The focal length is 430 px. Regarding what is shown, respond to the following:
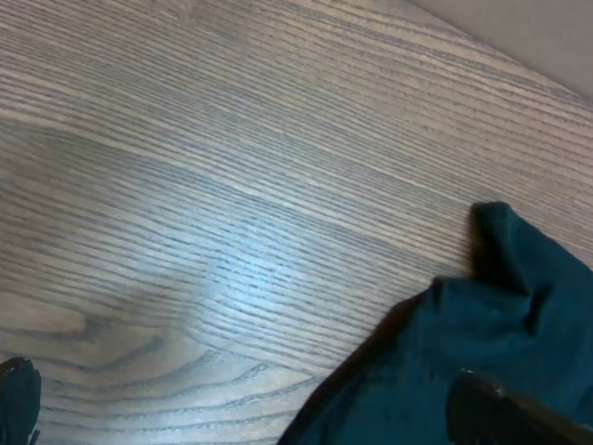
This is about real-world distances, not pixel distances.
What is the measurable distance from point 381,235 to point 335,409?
0.110 metres

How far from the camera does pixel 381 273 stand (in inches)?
11.05

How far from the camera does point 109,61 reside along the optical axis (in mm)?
228

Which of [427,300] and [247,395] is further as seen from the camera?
[427,300]

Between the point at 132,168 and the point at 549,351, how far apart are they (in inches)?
11.59

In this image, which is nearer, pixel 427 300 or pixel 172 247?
pixel 172 247

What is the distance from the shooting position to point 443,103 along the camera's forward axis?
313mm

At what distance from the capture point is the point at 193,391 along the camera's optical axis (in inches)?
8.99

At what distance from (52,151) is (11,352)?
0.103 meters

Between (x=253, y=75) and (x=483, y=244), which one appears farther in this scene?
(x=483, y=244)

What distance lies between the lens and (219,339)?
236mm

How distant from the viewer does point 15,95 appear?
207mm

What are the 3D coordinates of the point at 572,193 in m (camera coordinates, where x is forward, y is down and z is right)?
(0.352, -0.022, 0.208)

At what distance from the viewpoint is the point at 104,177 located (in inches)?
8.70

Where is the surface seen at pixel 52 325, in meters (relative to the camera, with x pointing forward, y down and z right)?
(0.204, 0.052, -0.123)

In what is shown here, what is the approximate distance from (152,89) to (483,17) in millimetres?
228

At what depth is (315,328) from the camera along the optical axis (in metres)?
0.260
